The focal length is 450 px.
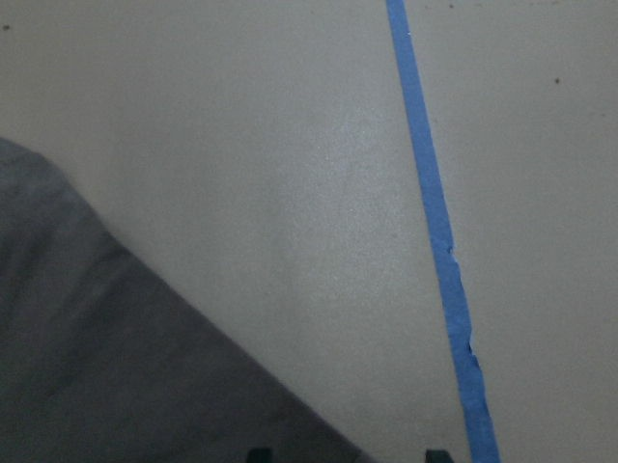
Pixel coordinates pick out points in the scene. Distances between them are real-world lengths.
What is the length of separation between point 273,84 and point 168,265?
108 millimetres

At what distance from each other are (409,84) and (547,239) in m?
0.10

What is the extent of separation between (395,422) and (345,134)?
0.13m

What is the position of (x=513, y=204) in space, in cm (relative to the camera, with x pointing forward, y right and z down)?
(20.1, 9.1, -1.2)

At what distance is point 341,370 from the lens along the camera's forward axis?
170mm

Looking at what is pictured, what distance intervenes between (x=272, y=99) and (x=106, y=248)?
4.19 inches

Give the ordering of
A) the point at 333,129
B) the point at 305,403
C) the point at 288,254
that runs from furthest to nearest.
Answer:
the point at 333,129 → the point at 288,254 → the point at 305,403

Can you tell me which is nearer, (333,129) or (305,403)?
(305,403)

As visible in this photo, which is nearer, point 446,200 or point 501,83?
point 446,200

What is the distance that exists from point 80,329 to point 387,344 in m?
0.12

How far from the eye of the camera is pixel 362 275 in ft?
0.61

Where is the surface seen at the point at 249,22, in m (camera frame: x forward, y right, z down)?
(0.249, -0.034, -0.116)

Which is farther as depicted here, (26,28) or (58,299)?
(26,28)

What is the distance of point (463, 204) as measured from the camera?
0.20 meters

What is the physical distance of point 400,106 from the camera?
0.736 feet

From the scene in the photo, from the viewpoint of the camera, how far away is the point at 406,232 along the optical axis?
19.5 centimetres

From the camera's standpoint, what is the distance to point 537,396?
0.17 metres

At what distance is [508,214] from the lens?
199 millimetres

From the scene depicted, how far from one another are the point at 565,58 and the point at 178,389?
25.1 cm

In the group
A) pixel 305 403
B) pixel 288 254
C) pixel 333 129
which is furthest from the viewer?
pixel 333 129

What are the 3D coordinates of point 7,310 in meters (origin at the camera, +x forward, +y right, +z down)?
(0.176, -0.120, 0.032)

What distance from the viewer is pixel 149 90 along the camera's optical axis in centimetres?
22.8

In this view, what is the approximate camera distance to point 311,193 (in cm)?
20.3
